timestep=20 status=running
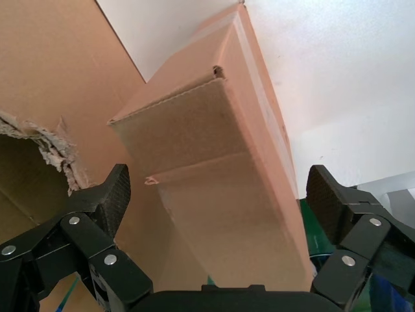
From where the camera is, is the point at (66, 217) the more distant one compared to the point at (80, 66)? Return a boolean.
False
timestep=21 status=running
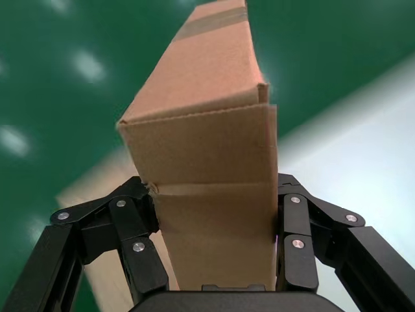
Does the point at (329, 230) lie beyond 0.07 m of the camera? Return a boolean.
True
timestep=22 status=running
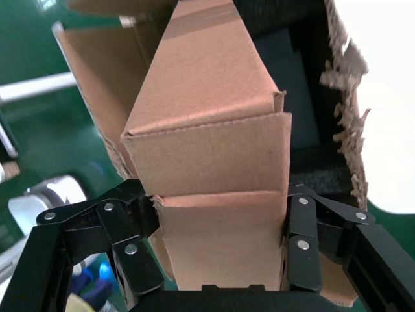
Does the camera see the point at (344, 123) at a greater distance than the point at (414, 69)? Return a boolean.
False
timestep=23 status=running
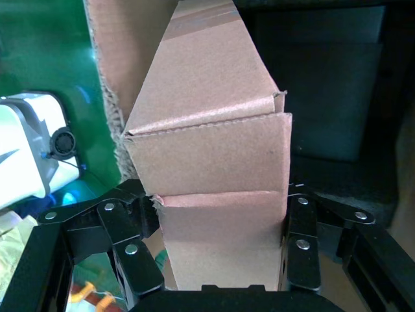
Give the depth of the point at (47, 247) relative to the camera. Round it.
0.09 m
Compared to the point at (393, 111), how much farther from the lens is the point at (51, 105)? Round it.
1.16 m
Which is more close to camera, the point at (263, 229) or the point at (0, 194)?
The point at (263, 229)
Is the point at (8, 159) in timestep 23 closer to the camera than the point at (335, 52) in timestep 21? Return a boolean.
False
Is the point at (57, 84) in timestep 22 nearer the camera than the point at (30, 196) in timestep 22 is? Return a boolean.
True
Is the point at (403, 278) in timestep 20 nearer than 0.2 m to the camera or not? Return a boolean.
True
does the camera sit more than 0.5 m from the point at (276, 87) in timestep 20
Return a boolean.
False
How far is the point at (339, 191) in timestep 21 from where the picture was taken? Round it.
0.47 m
